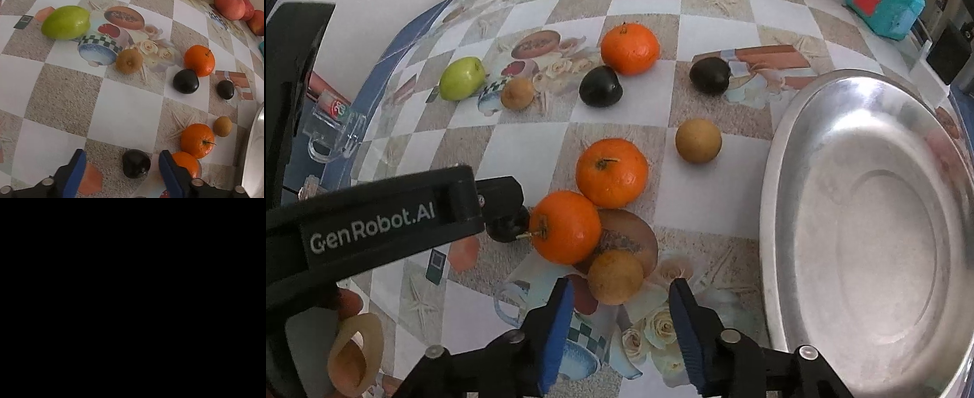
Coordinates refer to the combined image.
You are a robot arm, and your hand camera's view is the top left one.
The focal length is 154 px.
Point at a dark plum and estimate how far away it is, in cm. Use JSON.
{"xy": [135, 163], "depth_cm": 12.5}
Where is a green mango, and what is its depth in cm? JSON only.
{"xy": [66, 22], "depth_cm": 12.4}
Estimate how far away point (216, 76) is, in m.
0.186
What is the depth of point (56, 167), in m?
0.127
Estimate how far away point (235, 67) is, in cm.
20.1
